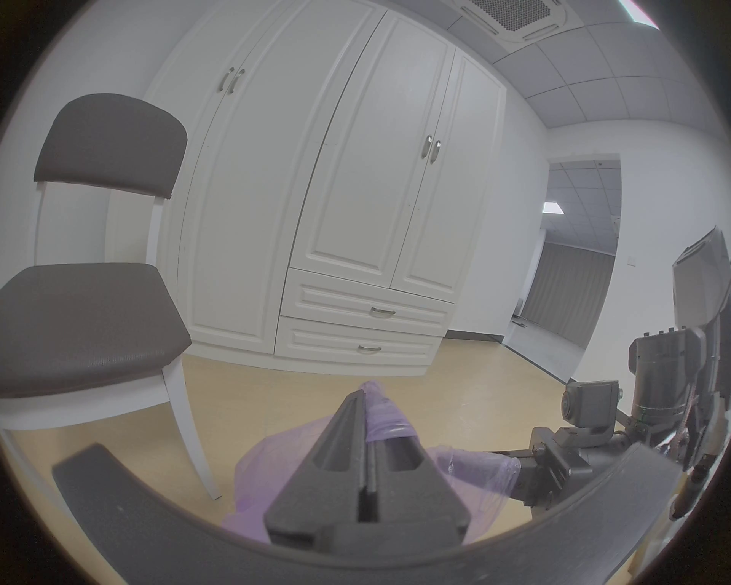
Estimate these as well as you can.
If you measured straight from pixel column 544, row 261 to pixel column 494, row 443 with a ruler, what would you get? I need it in millimetres. Roughly is fine. Write numbers in words.
six thousand eight hundred ninety-seven millimetres
Report the depth value at pixel column 317, row 360. I need it in millimetres. Roughly is fine. Write numbers in words.
eight hundred five millimetres
does pixel column 424, row 206 exceed 400 millimetres in distance from the camera
True or false?
true
Estimate the distance from the camera to pixel column 508, row 297. I need it in millimetres. Roughly is fine. Write numbers in words.
one thousand nine hundred forty millimetres
